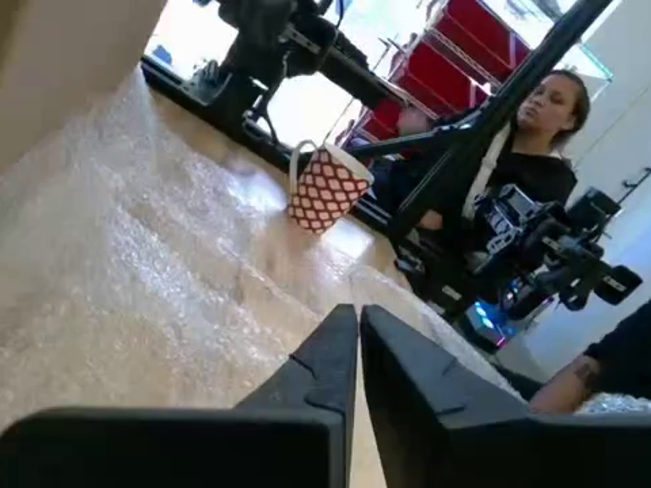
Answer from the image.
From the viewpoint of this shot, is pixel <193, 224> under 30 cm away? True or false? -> False.
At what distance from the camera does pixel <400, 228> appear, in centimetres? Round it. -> 73
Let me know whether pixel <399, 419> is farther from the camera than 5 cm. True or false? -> True.
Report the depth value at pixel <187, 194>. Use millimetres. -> 419
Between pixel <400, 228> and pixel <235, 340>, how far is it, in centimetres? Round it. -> 48
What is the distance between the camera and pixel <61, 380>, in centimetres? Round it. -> 21
